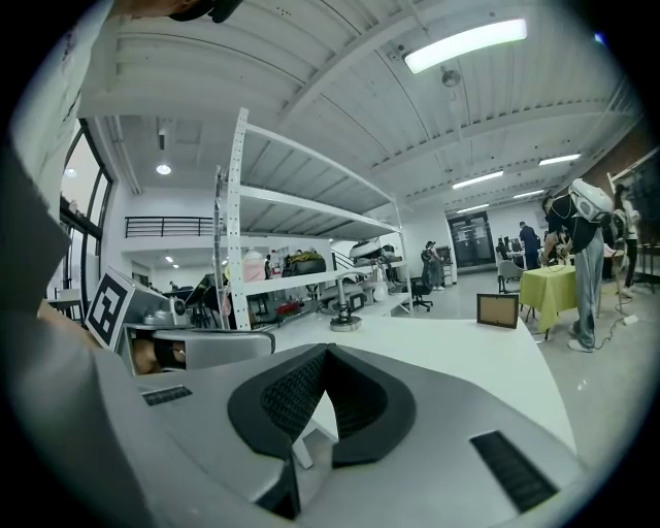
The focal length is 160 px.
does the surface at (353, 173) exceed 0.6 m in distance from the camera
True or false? true
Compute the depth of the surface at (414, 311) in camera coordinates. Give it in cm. 270.9
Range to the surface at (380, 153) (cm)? 226.6
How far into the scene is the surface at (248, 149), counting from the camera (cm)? 77.4
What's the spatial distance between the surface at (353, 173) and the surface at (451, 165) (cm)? 296.9
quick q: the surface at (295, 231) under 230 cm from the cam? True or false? true
